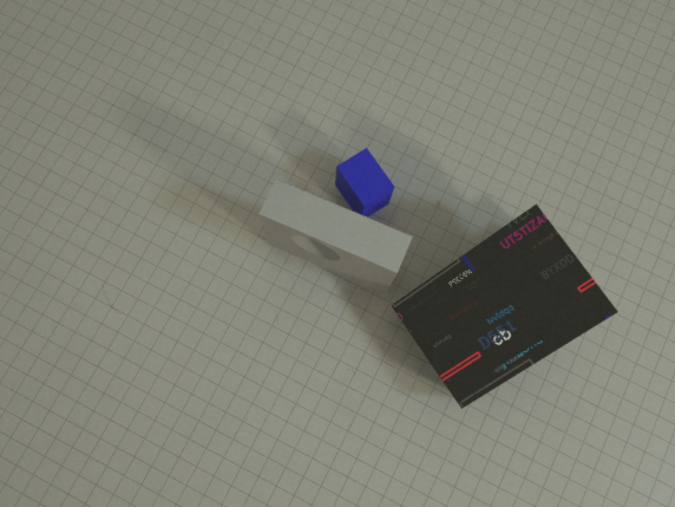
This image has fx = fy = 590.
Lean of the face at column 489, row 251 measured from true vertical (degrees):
67 degrees
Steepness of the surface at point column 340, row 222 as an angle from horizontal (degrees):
0 degrees
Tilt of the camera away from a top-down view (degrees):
15 degrees
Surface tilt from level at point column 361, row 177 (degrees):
0 degrees
